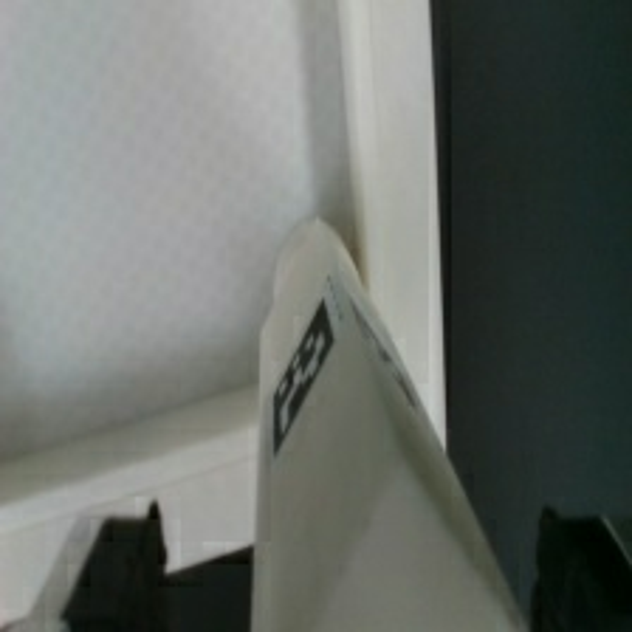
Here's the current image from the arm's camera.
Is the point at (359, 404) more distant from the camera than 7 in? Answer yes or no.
no

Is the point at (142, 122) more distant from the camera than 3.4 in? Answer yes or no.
yes

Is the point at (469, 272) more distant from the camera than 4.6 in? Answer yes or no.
yes

